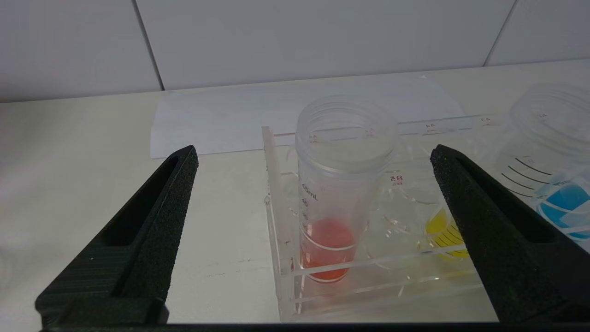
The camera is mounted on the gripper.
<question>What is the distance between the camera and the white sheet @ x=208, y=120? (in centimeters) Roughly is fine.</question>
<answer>Around 29 centimeters.</answer>
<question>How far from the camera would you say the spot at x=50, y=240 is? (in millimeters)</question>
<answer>Around 203 millimeters.</answer>
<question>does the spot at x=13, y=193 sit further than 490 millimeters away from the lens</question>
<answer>Nope.</answer>
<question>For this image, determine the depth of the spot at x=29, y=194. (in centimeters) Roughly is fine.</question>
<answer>Around 23 centimeters.</answer>
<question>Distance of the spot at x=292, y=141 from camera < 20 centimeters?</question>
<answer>Nope.</answer>
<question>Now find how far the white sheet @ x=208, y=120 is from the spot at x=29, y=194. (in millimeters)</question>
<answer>Around 152 millimeters.</answer>
